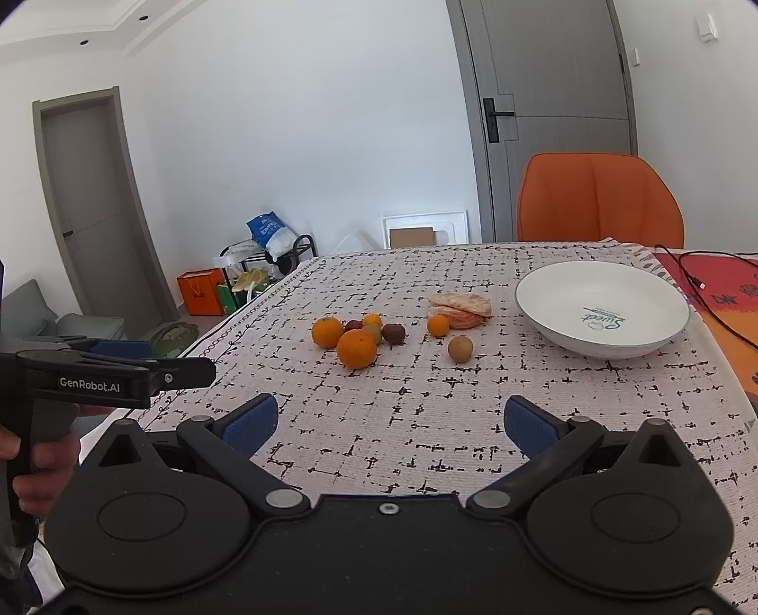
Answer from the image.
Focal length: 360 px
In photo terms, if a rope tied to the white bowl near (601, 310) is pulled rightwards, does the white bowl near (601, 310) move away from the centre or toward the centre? away from the centre
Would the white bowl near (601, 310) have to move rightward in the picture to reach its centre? no
